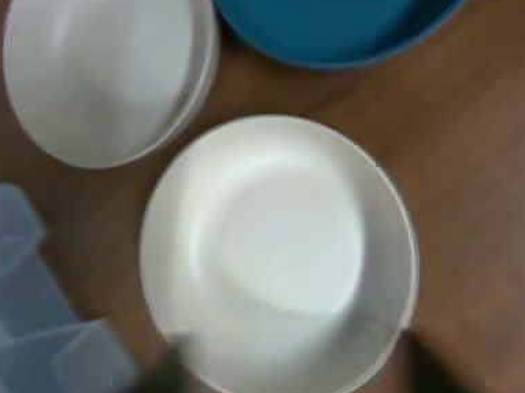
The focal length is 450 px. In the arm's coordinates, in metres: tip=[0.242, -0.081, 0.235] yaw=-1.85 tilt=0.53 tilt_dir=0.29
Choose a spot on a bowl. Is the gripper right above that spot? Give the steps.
Bowl: at (280, 251)
Going straight down, the gripper lands at: (385, 245)
Offset right in the picture ≈ -0.083 m
Offset up in the picture ≈ -0.008 m
Picture right, in the arm's axes = (cos(yaw), sin(yaw)) = (cos(-1.85), sin(-1.85)) = (-0.276, -0.961)
Picture up, in the arm's axes = (-sin(yaw), cos(yaw)) = (0.961, -0.276)
Move = offset right * picture right + offset up * picture up = -0.083 * (-0.276, -0.961) + (-0.008) * (0.961, -0.276) = (0.015, 0.082) m
Target = tip + move = (0.242, -0.081) + (0.015, 0.082) = (0.257, 0.001) m
Length of the move = sqrt(0.015^2 + 0.082^2) = 0.083 m
Lined up (within 0.02 m)? 0.083 >= 0.02, so no
